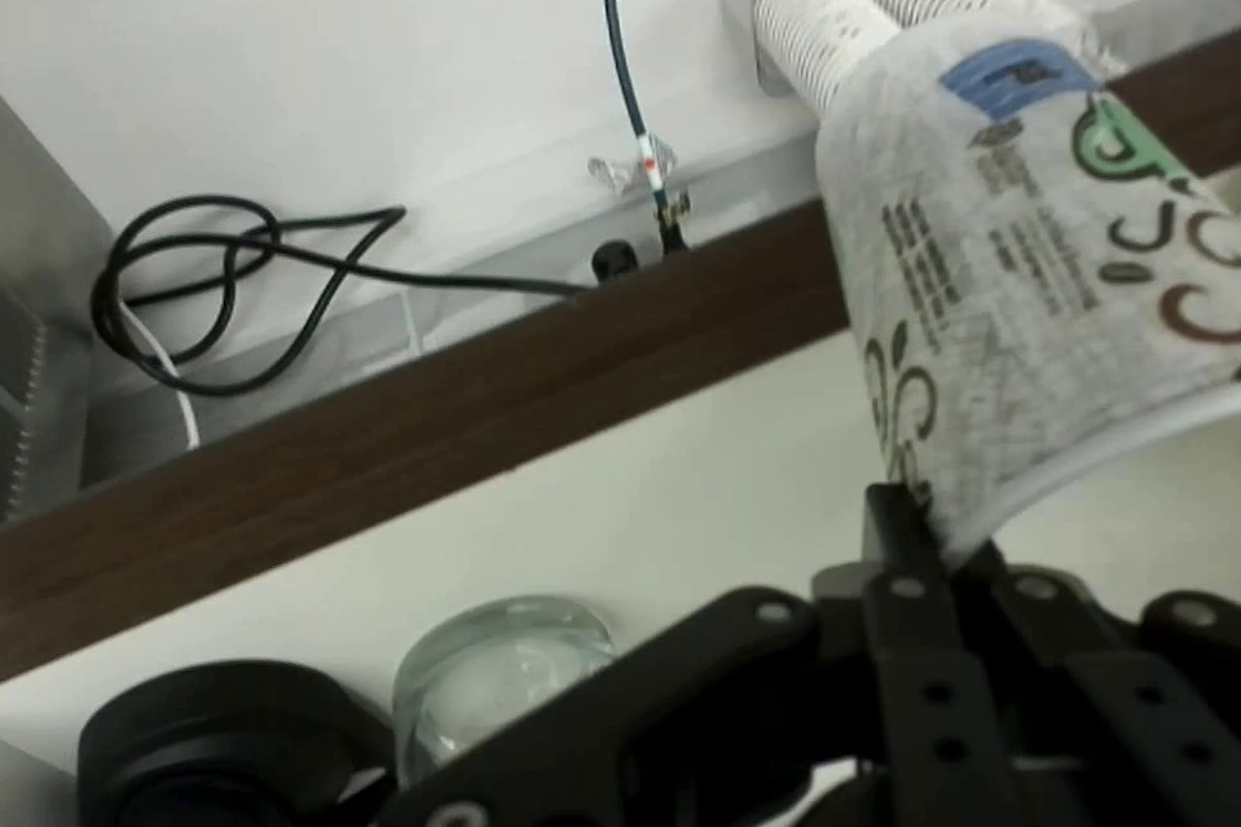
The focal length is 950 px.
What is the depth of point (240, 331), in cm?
81.6
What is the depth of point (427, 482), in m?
0.253
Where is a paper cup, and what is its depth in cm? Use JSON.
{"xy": [1126, 408], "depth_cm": 13.0}
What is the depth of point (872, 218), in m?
0.187
